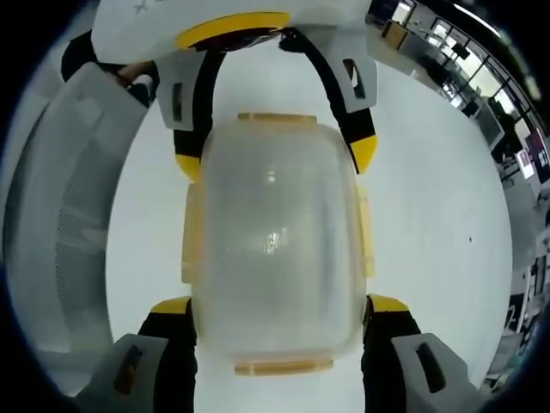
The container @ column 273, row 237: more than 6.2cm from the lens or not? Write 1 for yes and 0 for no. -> 1
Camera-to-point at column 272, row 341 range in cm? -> 9.2cm.
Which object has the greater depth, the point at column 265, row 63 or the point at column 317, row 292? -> The point at column 265, row 63.
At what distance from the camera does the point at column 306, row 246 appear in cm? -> 11.0cm.
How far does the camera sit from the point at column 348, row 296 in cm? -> 10.3cm.
